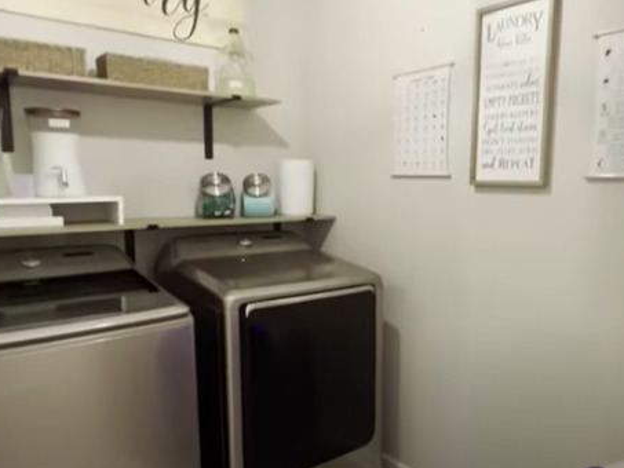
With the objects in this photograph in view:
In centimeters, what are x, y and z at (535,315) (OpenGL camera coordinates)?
(70, -25, -148)

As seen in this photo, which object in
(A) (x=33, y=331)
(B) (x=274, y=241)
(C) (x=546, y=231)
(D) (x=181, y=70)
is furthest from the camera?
(B) (x=274, y=241)

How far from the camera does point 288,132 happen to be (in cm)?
231

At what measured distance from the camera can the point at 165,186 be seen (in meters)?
2.02

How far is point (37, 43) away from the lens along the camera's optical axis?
1.53 meters

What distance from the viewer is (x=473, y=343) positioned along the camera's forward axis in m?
1.67

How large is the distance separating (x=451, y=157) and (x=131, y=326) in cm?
118

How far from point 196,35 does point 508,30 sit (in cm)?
125

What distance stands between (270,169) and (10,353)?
137 centimetres

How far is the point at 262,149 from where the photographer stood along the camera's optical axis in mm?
2252

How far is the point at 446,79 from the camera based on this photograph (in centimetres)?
165

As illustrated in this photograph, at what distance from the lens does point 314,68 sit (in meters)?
2.21

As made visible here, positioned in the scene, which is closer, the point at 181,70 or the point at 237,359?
the point at 237,359

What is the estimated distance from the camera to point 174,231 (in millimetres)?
2042

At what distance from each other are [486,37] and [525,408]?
1.20m

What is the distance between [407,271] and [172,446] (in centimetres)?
103

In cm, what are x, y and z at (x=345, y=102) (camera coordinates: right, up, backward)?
(15, 58, -208)

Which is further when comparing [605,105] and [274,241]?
[274,241]

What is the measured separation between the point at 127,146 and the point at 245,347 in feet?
3.20

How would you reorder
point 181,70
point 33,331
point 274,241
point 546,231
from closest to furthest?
1. point 33,331
2. point 546,231
3. point 181,70
4. point 274,241

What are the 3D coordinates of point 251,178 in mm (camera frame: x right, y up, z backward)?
(-263, 245, -2078)

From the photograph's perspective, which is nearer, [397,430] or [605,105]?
[605,105]

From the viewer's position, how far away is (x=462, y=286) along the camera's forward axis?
1689 mm
